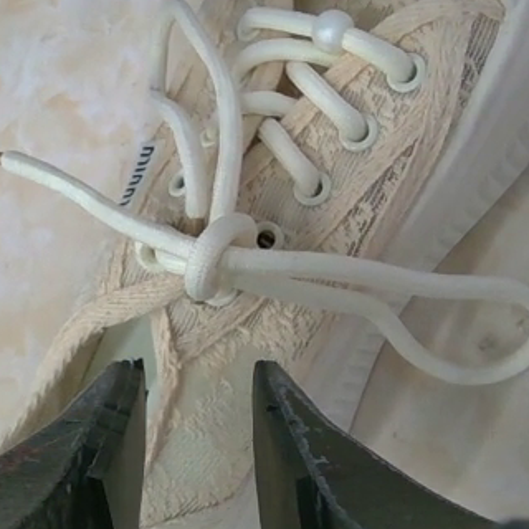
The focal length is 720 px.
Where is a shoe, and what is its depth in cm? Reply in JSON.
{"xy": [366, 78], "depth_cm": 15.9}
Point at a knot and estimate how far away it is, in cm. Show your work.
Position in the image: (235, 227)
Edges: (200, 301), (234, 213)
Size in the image = √((234 − 200)² + (301 − 213)²) = 94 px
True size ≈ 2.0 cm
Distance from the camera = focal length × true size / size in the image = 720 × 2.0 / 94 = 15.3 cm
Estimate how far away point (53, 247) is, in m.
0.294
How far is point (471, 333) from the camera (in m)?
0.190
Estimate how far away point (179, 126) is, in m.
0.170
